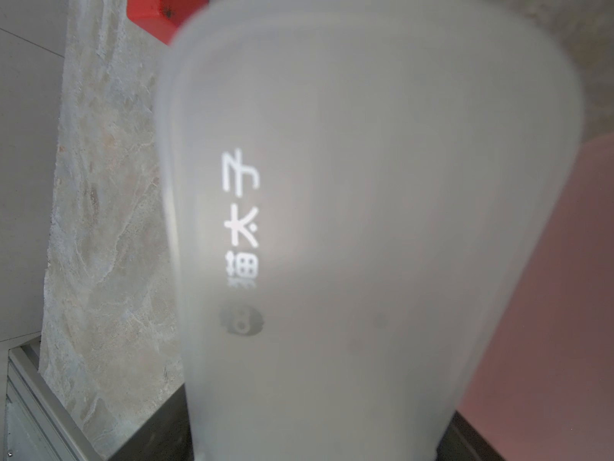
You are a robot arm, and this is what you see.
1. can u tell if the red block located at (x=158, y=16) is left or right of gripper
Left
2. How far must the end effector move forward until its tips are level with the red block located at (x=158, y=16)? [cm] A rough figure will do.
Approx. 10 cm
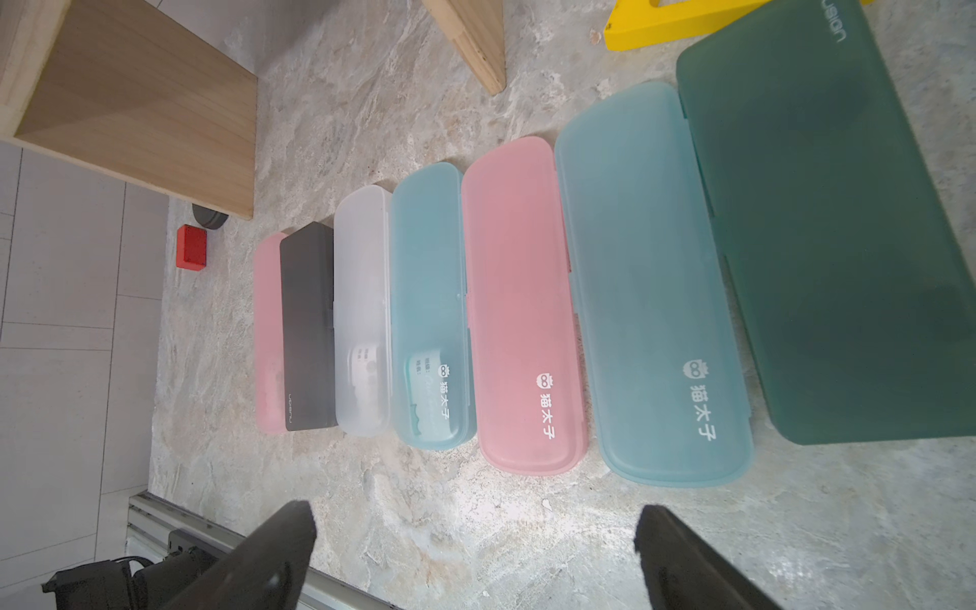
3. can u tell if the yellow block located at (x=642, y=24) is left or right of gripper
Right
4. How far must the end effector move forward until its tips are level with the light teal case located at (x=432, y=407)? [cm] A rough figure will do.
Approx. 15 cm
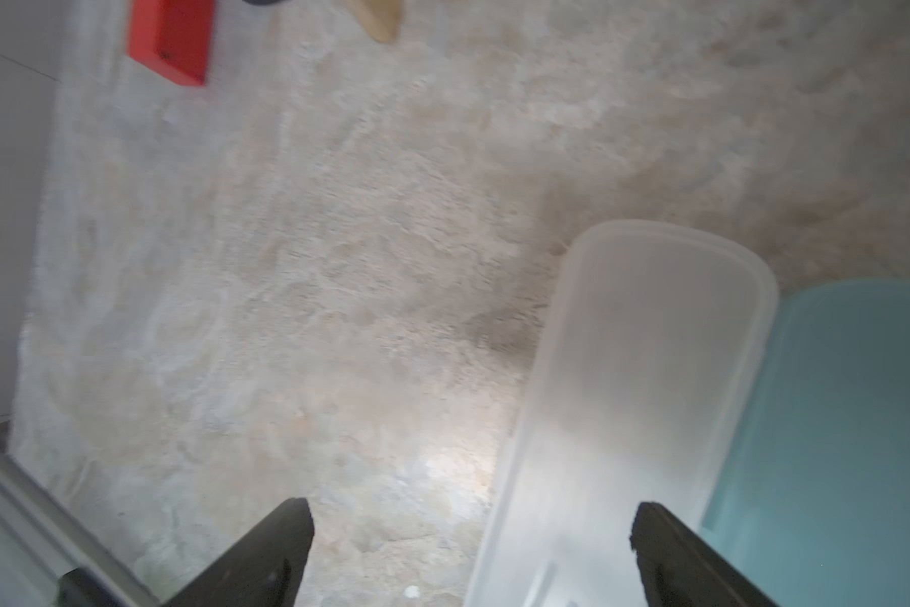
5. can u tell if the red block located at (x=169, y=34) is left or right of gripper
Left
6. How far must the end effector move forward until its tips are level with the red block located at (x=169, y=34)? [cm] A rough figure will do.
Approx. 19 cm
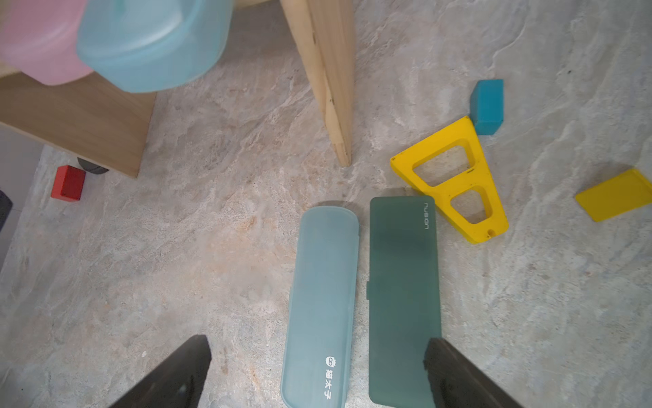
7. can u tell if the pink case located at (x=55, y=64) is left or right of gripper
Left
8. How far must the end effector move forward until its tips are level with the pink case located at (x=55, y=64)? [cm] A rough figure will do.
Approx. 8 cm
